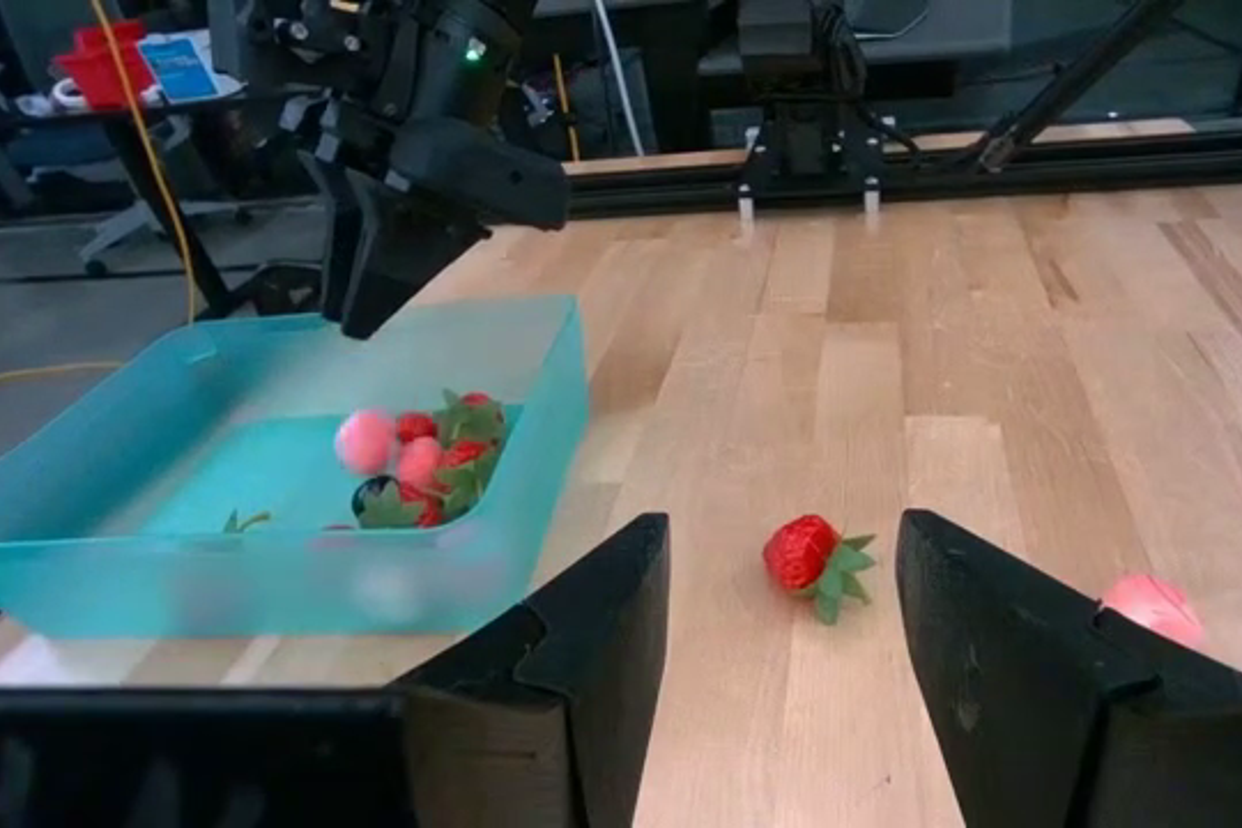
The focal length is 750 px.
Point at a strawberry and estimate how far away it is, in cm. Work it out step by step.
Pixel: (817, 560)
Endpoints: (785, 525), (867, 598)
Span in pixels = √((867 − 785)² + (598 − 525)²) = 110 px
Actual span ≈ 4.3 cm
Distance = focal length × actual span ÷ span in pixels = 750 × 4.3 ÷ 110 = 29.3 cm
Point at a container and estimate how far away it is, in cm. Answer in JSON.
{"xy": [194, 440], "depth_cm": 46.1}
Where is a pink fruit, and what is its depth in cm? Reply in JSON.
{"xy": [369, 428], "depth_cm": 39.4}
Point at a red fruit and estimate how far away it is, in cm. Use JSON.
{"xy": [415, 424], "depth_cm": 40.7}
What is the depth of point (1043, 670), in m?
0.065
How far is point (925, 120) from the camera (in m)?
0.879
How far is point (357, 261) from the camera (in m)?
0.334
